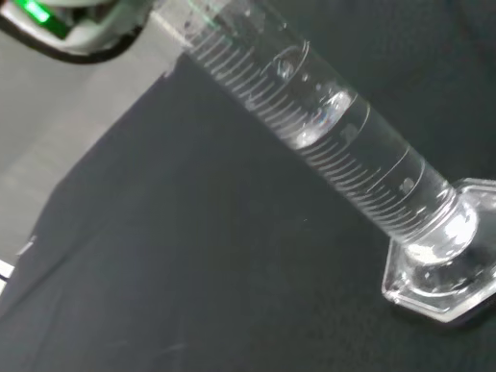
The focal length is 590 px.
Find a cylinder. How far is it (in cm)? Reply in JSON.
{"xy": [240, 40], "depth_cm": 17.2}
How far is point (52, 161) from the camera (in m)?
2.183
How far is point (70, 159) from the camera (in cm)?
215.9
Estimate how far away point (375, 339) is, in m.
0.229
